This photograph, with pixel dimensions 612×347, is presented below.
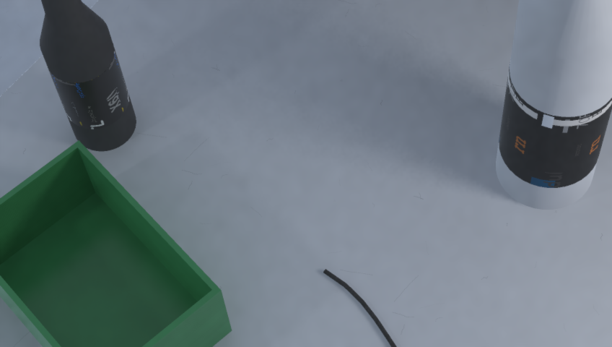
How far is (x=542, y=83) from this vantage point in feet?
3.287

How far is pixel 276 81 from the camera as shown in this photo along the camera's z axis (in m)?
1.248

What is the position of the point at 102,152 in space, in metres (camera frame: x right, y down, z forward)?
(-0.190, -0.019, 1.218)

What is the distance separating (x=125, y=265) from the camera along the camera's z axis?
1156 millimetres

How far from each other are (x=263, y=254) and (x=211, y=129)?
0.141 meters

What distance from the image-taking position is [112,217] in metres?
1.180

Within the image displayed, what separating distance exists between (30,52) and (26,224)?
3.501 feet

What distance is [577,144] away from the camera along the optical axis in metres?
1.068

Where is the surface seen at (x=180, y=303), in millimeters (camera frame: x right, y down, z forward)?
(-109, 113, 1135)

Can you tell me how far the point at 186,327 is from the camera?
1.051m

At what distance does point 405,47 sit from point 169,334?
0.391 meters

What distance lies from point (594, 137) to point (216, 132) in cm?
35.4

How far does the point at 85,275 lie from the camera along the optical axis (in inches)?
45.40

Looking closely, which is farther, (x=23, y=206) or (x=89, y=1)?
(x=89, y=1)

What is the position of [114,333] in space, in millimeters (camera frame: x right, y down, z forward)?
(-165, 138, 1124)

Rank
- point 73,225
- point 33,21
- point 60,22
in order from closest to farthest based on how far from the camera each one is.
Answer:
point 60,22 → point 73,225 → point 33,21

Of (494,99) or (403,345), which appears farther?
(494,99)

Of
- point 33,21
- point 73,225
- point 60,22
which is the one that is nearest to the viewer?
point 60,22

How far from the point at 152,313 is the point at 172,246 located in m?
0.088

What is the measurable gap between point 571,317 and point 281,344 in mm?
248

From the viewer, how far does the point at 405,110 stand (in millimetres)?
1223

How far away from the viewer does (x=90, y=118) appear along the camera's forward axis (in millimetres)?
1169
